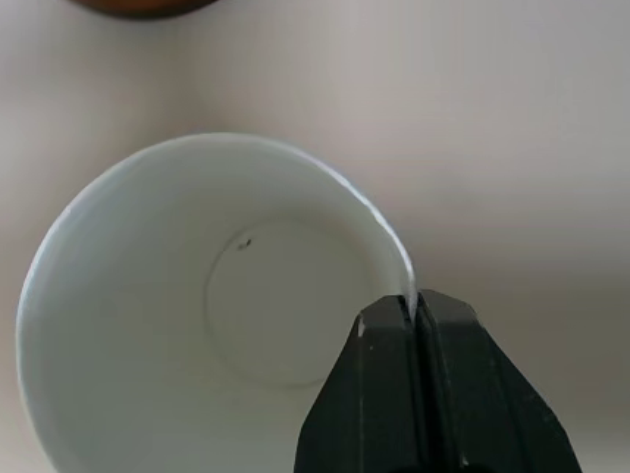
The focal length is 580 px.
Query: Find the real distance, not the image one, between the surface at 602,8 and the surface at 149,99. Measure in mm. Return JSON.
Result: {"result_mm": 144}
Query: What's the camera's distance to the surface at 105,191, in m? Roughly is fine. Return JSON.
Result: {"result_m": 0.10}
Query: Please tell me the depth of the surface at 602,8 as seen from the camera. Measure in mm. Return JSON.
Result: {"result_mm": 172}
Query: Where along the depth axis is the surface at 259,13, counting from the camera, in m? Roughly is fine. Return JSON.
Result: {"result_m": 0.18}
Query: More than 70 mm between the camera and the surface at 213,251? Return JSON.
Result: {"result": true}
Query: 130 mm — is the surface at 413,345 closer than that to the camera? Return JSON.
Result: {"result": true}
